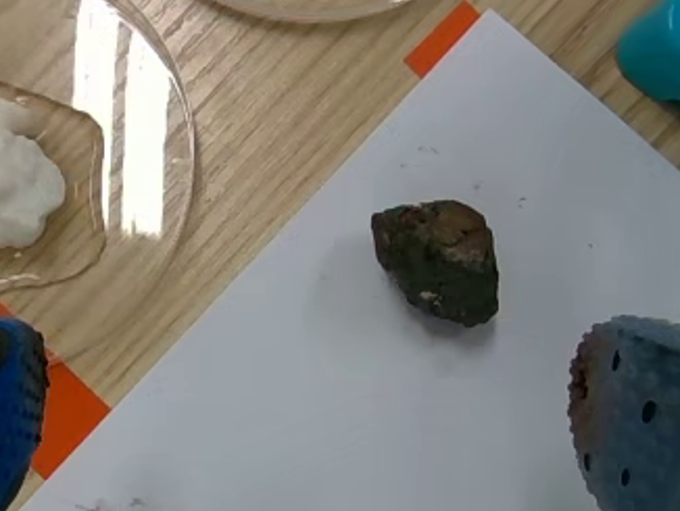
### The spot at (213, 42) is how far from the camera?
7.2 in or so.

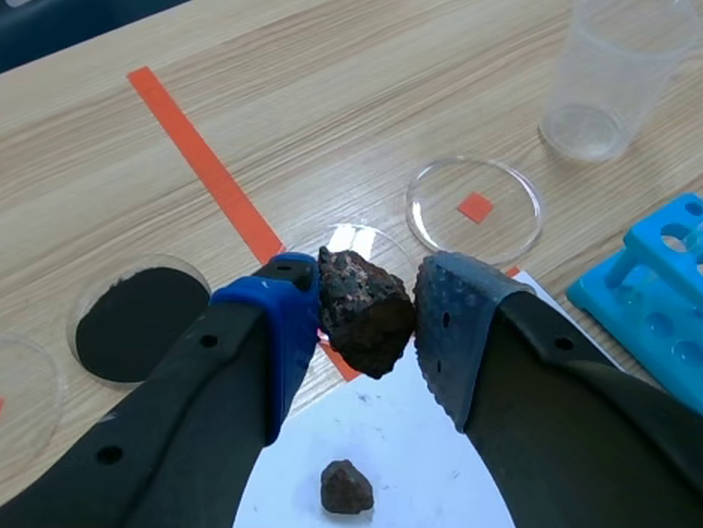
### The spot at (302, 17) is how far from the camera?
20.7 in or so.

